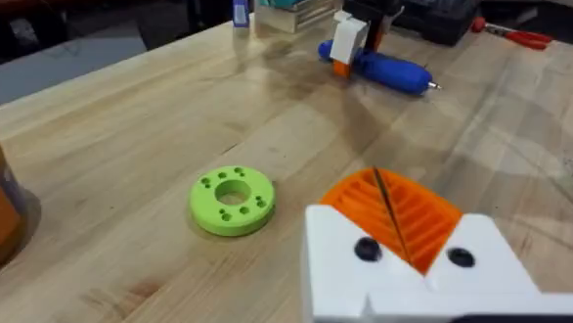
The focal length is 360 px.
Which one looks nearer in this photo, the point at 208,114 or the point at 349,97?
the point at 208,114

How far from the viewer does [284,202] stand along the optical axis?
396mm

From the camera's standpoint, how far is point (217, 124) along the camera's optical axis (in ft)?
1.65

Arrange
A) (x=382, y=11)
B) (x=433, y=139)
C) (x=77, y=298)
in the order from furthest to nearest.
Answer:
(x=382, y=11)
(x=433, y=139)
(x=77, y=298)

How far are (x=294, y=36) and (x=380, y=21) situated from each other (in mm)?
235

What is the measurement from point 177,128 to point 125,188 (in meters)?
0.12

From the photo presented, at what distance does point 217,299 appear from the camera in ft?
1.01

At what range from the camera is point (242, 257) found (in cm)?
34.0

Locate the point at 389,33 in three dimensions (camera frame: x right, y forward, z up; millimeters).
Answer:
(226, 782, 279)

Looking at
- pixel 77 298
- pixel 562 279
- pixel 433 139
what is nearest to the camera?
pixel 77 298

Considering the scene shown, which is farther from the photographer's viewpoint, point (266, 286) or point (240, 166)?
point (240, 166)

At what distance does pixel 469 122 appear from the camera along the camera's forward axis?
530 mm

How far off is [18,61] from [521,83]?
63.53 inches

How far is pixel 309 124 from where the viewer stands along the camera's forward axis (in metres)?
0.51

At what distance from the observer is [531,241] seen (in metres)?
0.37

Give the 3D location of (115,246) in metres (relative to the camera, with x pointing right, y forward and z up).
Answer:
(-0.165, 0.345, -0.082)

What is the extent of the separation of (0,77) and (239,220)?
1.39 metres

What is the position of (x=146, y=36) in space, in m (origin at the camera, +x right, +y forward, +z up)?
(-1.027, 2.623, 0.912)

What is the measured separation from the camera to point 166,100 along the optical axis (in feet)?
1.79

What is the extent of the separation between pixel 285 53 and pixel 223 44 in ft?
0.41

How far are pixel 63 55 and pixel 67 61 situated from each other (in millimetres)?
53

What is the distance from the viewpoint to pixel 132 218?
14.60 inches

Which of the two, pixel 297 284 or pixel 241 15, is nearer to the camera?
pixel 297 284
